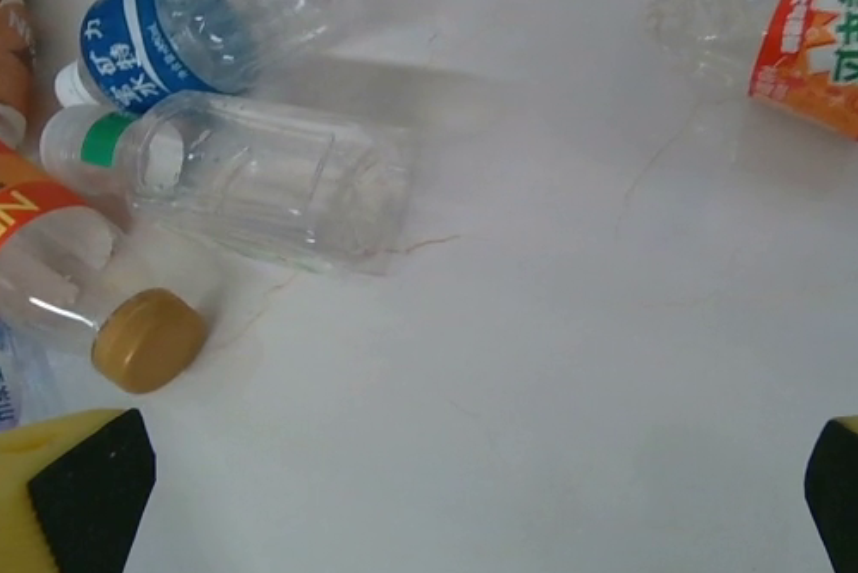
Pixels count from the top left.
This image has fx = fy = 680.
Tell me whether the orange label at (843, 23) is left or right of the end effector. right
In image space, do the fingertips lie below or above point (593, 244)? below
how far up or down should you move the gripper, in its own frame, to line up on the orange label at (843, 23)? 2.9 cm up
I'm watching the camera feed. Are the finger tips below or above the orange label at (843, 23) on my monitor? below
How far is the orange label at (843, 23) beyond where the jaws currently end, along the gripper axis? 14.0 cm
